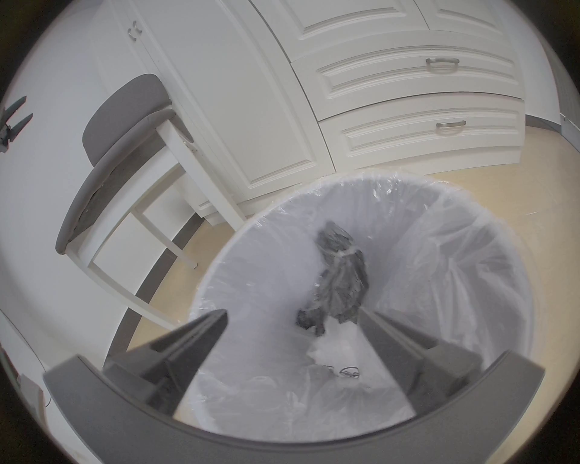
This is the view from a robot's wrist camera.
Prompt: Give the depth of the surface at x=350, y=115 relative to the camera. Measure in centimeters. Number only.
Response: 35.8

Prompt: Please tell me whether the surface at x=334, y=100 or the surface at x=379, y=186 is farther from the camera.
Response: surface at x=334, y=100

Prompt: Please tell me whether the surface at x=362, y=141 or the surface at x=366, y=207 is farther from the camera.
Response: surface at x=362, y=141

